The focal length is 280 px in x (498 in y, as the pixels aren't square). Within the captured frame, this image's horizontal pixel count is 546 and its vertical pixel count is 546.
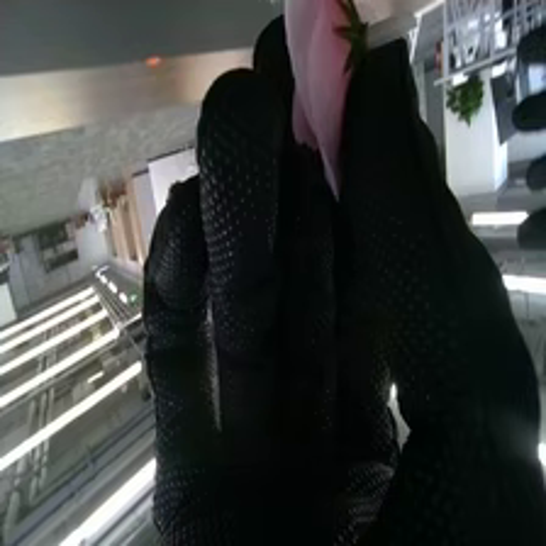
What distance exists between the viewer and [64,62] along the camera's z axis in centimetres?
21.1

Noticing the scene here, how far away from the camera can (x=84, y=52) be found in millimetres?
214

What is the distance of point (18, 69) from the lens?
197 millimetres

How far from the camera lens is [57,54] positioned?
0.20 metres

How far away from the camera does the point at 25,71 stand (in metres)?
0.20

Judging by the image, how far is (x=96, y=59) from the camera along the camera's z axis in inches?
8.86

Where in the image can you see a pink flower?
(320, 79)

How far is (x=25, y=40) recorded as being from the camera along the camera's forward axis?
186 millimetres
